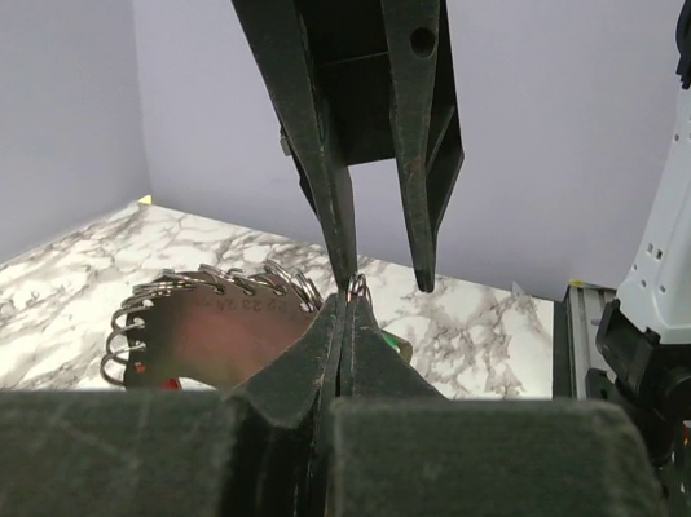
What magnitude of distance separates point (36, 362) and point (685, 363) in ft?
1.979

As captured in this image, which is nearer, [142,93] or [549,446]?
[549,446]

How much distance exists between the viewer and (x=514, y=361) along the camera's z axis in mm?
585

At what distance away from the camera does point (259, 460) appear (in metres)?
0.046

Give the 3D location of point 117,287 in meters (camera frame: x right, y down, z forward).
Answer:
(-0.292, 0.037, 0.661)

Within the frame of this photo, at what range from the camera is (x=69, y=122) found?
2.436 ft

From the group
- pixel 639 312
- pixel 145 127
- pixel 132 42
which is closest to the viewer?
pixel 639 312

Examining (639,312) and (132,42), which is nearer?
(639,312)

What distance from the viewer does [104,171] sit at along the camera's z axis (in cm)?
83.2

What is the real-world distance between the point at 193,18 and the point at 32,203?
358mm

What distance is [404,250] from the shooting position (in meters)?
0.810

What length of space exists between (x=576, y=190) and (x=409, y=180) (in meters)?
0.608

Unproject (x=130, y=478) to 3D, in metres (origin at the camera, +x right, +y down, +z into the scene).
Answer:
(-0.013, 0.013, 0.031)

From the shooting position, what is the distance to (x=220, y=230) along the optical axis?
32.55 inches

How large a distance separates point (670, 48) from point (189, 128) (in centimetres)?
71.0

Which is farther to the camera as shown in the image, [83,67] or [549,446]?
[83,67]

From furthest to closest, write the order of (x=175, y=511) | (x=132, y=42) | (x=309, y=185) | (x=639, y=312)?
(x=132, y=42) → (x=639, y=312) → (x=309, y=185) → (x=175, y=511)

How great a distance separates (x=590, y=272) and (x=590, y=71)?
0.287m

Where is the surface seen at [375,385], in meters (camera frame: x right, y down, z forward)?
(0.005, 0.021, 0.083)

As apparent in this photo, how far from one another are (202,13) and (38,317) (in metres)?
0.487

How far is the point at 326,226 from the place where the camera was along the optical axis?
17.2 centimetres

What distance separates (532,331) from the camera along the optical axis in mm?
640

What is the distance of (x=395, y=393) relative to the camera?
8.0 centimetres
